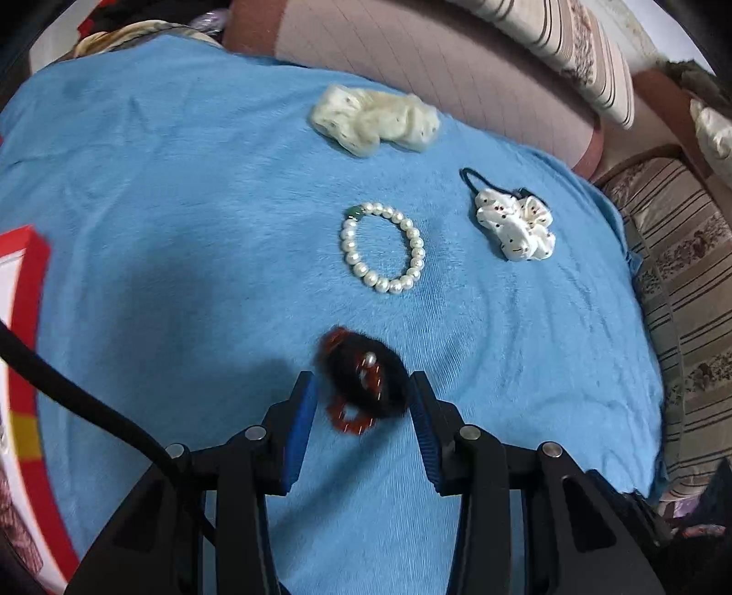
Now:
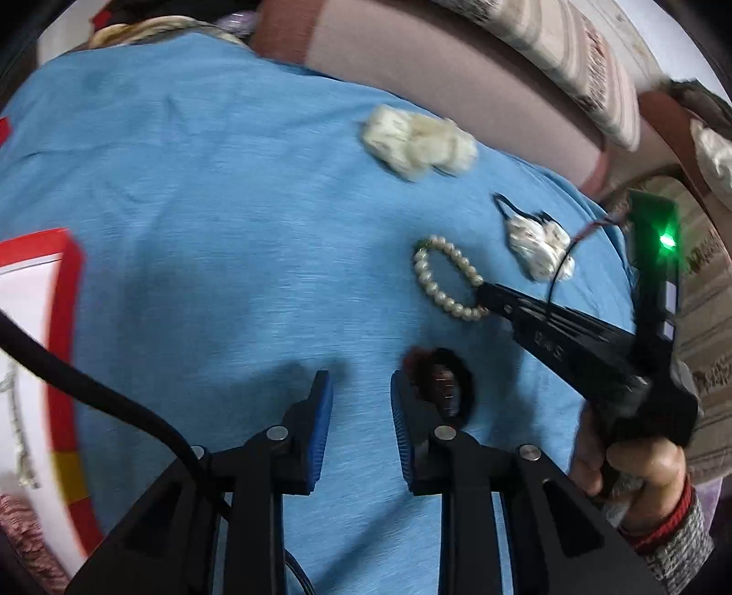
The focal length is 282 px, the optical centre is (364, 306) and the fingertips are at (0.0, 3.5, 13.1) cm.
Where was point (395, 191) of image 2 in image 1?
[341, 168]
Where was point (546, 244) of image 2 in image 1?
[520, 218]
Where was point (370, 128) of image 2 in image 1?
[319, 107]
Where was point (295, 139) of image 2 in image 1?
[243, 126]
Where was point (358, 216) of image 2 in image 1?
[292, 193]
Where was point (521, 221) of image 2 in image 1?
[491, 194]
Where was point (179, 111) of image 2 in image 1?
[141, 111]
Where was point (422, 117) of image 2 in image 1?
[380, 93]
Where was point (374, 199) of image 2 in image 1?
[314, 176]
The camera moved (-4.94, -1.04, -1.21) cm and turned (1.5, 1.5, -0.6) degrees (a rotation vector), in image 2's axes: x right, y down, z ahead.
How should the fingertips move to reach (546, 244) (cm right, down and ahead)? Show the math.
Match in image 1: (520, 218)
Lens distortion: too large to triangulate
Estimated depth ≈ 23.1 cm
Right of the camera ≈ 18.0 cm
Down from the camera ≈ -6.2 cm
Offset = (right, down, depth) − fingertips = (18.0, -6.2, 23.1) − (0.0, 3.5, 13.1) = (18.0, -9.7, 10.0) cm
Between the fingers? no
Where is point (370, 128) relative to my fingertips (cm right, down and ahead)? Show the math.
Match in image 1: (319, 107)
Lens distortion: too large to triangulate
Estimated depth ≈ 21.7 cm
Right of the camera ≈ 0.5 cm
Down from the camera ≈ -16.0 cm
Offset = (right, down, depth) − fingertips = (0.5, -16.0, 21.7) − (0.0, 3.5, 13.1) = (0.5, -19.5, 8.6) cm
Between the fingers? no
